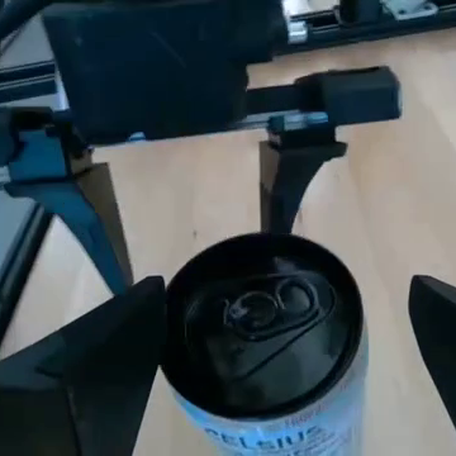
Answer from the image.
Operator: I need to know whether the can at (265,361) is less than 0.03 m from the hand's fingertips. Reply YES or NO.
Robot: YES
